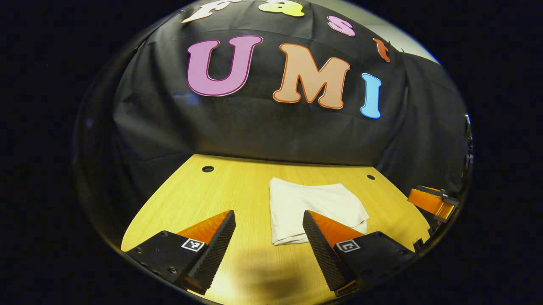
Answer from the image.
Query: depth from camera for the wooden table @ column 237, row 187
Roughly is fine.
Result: 48 cm
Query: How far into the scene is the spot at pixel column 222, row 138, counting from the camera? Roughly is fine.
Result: 56 cm
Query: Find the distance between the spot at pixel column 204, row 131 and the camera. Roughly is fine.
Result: 53 cm
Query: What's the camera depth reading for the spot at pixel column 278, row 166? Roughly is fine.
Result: 64 cm
